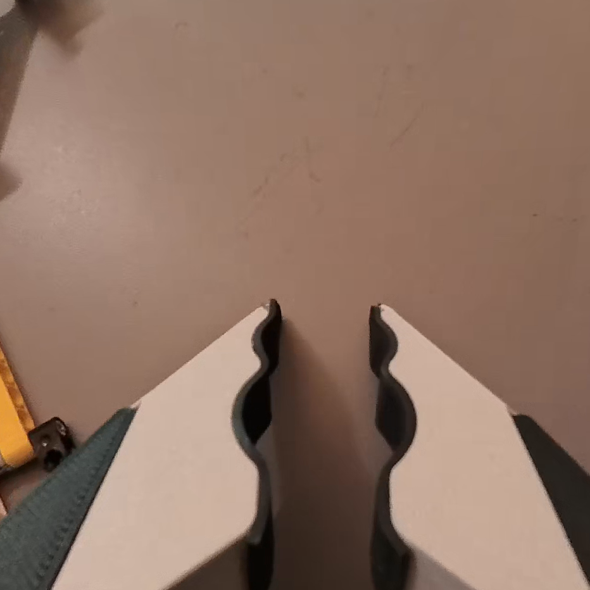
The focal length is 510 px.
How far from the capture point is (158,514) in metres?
0.072

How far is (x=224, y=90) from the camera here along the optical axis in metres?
0.194

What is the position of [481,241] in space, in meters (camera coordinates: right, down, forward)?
(0.060, -0.015, 0.162)

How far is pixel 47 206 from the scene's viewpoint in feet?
0.592

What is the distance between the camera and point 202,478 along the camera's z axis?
3.05 inches

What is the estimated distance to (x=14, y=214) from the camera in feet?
0.591

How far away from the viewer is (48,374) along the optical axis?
0.156 metres

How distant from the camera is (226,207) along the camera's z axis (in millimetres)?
175

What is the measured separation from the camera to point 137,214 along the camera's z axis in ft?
0.580

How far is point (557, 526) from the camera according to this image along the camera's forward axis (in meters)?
0.066
